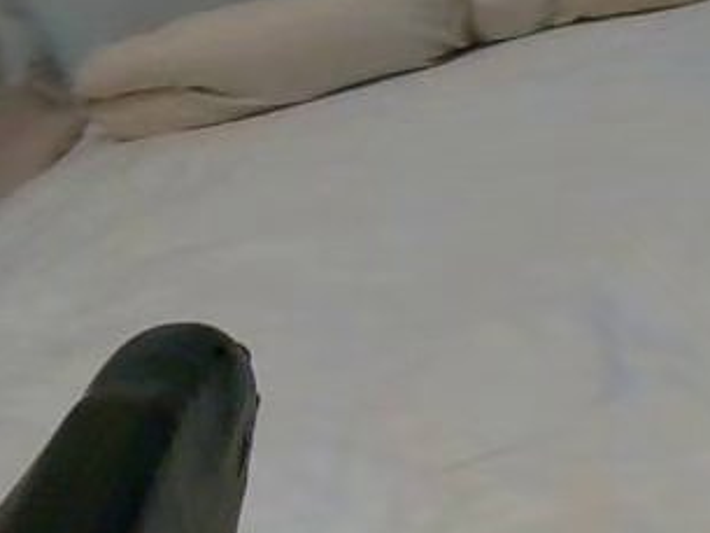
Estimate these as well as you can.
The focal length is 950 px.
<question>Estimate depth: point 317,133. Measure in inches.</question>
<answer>37.9 inches</answer>
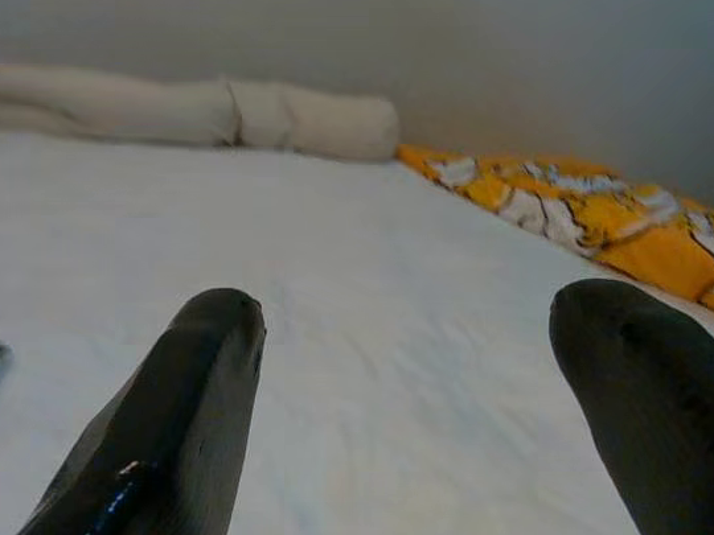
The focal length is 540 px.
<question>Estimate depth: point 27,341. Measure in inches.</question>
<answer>16.7 inches</answer>
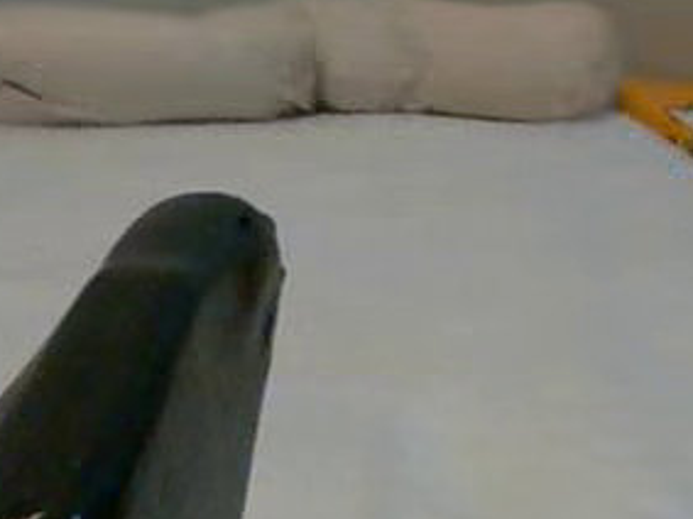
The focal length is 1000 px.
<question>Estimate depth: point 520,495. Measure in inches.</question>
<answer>18.8 inches</answer>
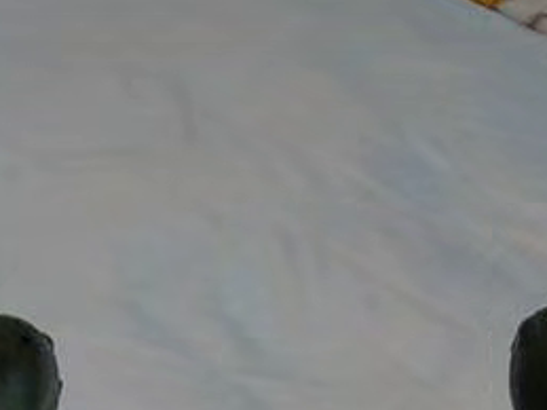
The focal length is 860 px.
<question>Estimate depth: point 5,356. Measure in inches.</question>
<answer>3.4 inches</answer>
